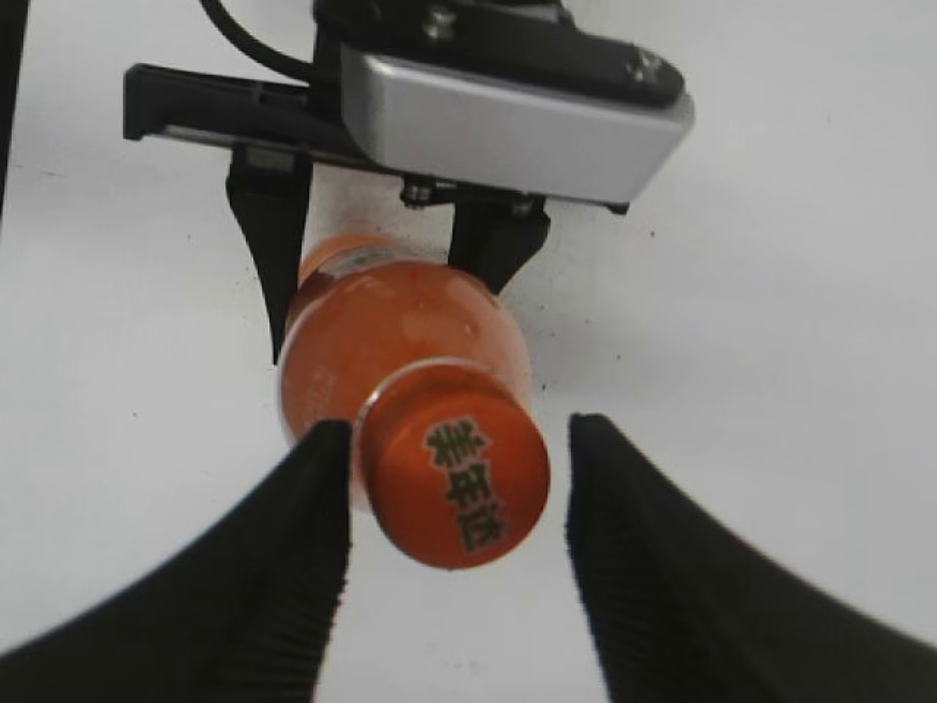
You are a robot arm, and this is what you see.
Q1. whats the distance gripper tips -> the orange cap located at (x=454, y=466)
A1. about 0.9 cm

